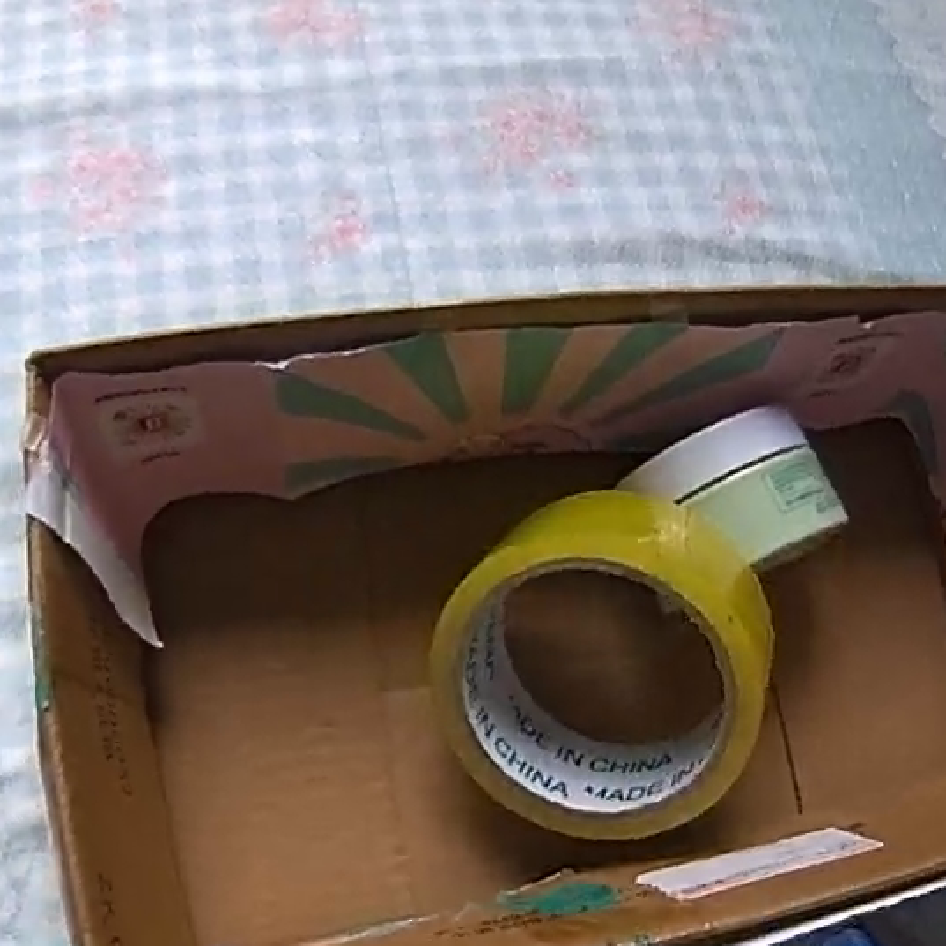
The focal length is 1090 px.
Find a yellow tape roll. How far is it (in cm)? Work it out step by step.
Position in the image: (573, 783)
Opposite edges: (487, 792), (732, 548)
Apparent size = √((732 − 487)² + (792 − 548)²) = 346 px
Real size ≈ 10.0 cm
Depth = focal length × real size / apparent size = 1090 × 10.0 / 346 = 31.5 cm
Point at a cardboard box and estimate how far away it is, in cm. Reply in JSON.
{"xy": [279, 864], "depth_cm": 33.7}
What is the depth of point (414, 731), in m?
0.350
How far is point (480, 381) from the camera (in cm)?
31.6
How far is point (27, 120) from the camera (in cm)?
39.9
